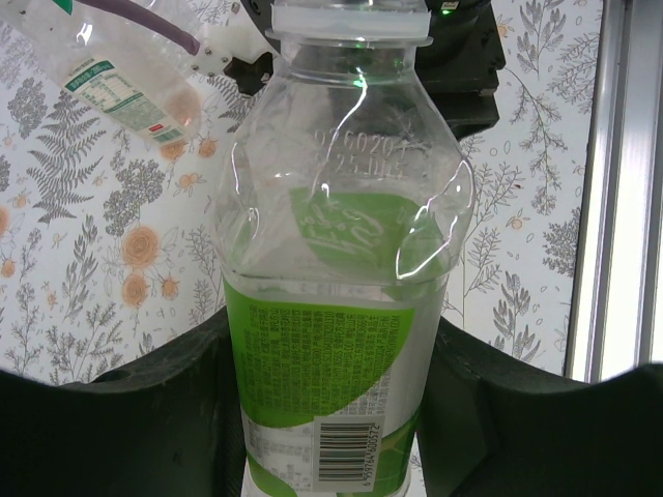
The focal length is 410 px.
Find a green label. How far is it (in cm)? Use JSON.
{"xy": [307, 357], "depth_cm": 8.6}
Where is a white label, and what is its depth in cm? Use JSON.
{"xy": [97, 83], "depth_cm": 30.4}
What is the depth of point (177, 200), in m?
0.39
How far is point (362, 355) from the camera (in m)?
0.09
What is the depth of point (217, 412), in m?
0.09
